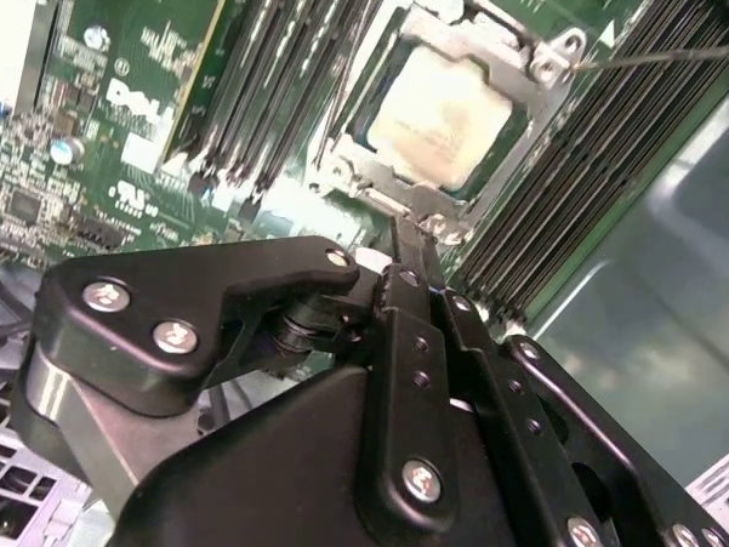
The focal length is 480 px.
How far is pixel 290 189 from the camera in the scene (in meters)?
0.20

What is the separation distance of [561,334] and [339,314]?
0.440 feet

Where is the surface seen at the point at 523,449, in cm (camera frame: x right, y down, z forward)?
(2.6, 2.9, 7.7)

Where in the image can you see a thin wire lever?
(671, 53)

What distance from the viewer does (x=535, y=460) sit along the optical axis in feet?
0.25

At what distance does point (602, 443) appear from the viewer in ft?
0.32

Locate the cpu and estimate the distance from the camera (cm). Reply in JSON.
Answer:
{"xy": [451, 113], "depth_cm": 17.6}

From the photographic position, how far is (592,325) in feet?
0.64

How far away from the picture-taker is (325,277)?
110 millimetres

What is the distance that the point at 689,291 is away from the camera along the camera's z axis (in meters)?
0.16

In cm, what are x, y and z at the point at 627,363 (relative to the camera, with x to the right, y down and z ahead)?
(9.4, 3.2, 16.9)

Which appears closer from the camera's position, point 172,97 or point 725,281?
point 725,281

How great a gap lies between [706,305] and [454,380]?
0.334ft

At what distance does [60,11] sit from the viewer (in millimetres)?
168

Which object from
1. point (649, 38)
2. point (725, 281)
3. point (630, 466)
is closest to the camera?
point (630, 466)

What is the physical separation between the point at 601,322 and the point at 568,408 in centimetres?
9.9

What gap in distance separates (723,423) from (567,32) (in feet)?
0.45

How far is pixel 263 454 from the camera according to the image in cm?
6.3

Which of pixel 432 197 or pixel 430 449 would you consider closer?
pixel 430 449
